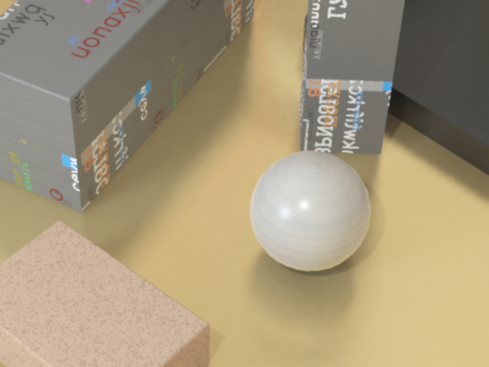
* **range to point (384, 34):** 0.557 metres
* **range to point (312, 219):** 0.515 metres
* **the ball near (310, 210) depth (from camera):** 0.515 metres
